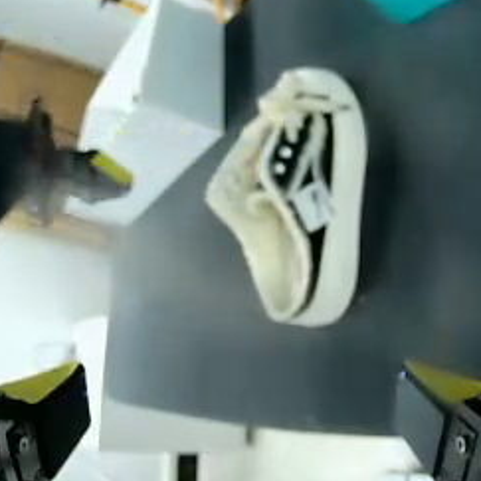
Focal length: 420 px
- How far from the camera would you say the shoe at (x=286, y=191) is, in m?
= 0.332
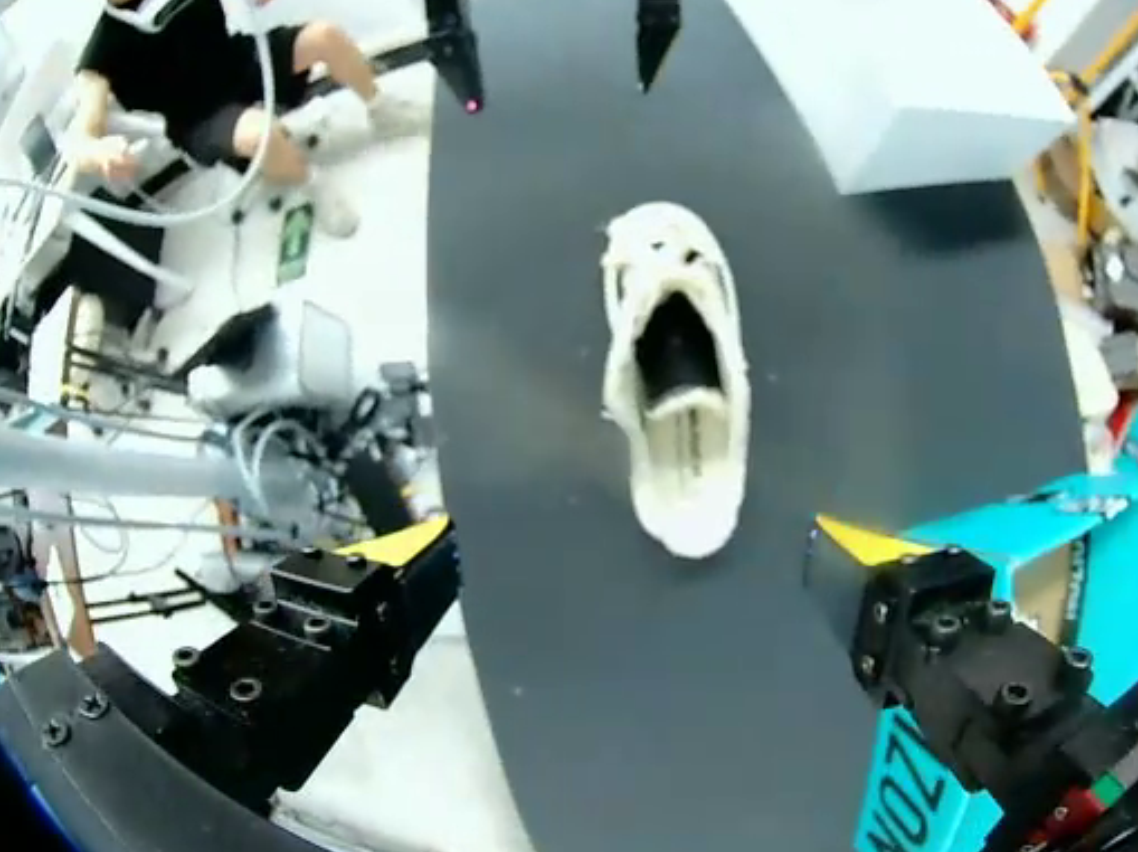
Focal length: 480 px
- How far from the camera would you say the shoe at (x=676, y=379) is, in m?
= 0.294
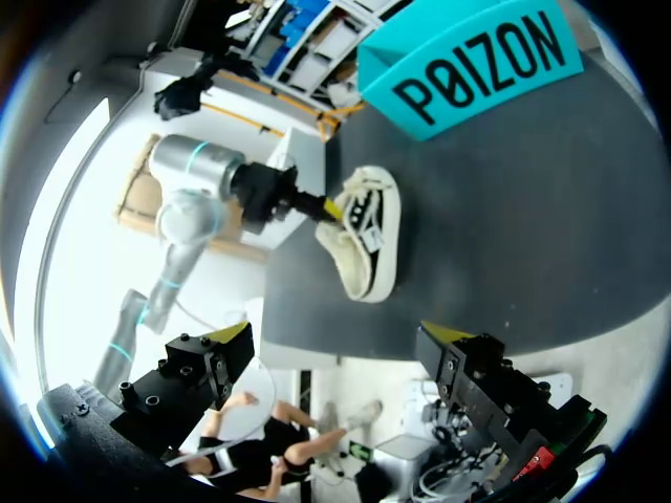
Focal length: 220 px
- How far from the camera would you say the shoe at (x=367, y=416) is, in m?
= 1.045
